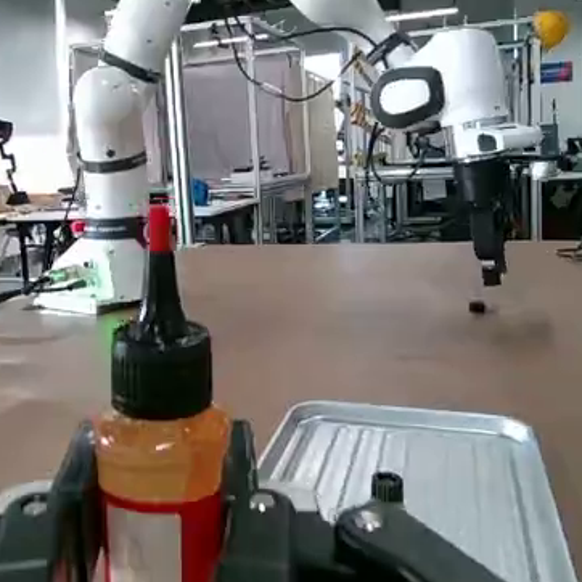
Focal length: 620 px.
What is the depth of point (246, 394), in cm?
64.2
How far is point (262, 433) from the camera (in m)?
0.55
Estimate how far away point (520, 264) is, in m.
1.18
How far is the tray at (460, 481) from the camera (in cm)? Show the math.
True size: about 22.8 cm
Edges: (286, 415), (561, 527)
Size in the image = sqrt((561 - 286)^2 + (527 - 415)^2) = 297 px
Distance from the camera = focal length * true size / size in the image = 620 * 22.8 / 297 = 47.6 cm
